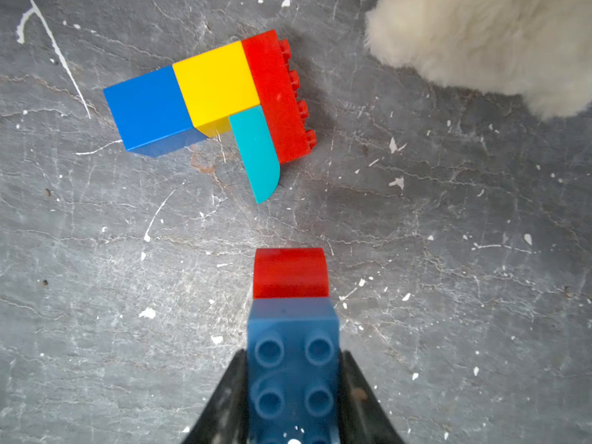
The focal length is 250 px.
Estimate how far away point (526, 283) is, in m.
0.195
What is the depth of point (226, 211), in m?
0.172
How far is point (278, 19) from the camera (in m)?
0.160
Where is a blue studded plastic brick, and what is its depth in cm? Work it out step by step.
Pixel: (292, 325)
Endpoints: (248, 370), (338, 370)
Size in the image = 338 − 248 = 90 px
Actual size ≈ 2.9 cm
Depth = focal length × actual size / size in the image = 250 × 2.9 / 90 = 8.1 cm
